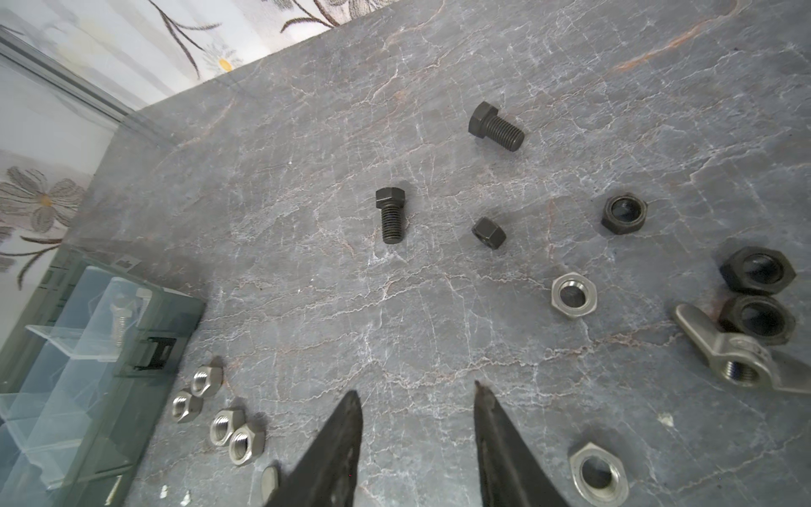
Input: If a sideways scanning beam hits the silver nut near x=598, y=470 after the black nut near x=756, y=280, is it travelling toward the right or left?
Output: left
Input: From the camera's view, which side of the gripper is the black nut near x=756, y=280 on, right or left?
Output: right
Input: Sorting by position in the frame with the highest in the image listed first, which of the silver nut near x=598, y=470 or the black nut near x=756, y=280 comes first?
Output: the black nut
